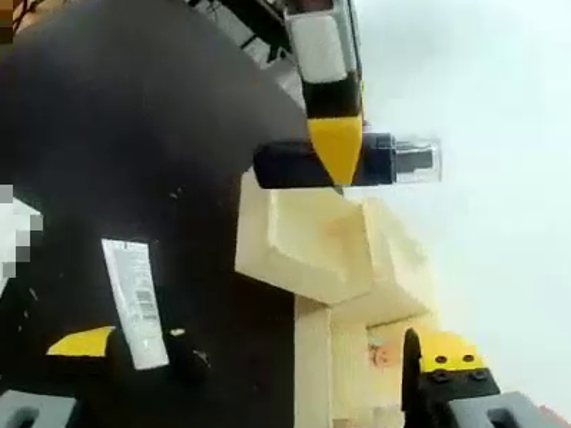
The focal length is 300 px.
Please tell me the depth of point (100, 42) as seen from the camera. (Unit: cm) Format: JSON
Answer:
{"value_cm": 29.9}
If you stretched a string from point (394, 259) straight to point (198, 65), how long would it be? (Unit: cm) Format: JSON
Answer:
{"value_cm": 43.9}
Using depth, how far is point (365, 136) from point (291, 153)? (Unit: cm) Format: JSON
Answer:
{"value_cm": 4.6}
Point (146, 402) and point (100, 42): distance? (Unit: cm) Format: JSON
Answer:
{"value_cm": 41.9}
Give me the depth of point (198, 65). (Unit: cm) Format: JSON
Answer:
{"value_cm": 46.7}
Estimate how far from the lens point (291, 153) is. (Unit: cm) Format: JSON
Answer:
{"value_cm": 17.9}
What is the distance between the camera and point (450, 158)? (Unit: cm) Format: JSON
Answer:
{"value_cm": 56.9}
